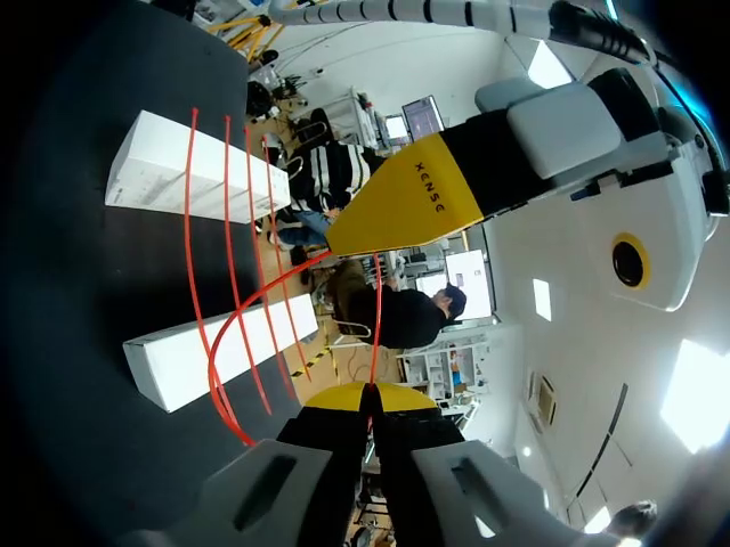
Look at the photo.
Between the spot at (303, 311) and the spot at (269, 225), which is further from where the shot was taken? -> spot at (269, 225)
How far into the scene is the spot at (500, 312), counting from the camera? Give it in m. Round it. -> 5.3
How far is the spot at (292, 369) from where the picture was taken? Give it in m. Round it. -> 1.5
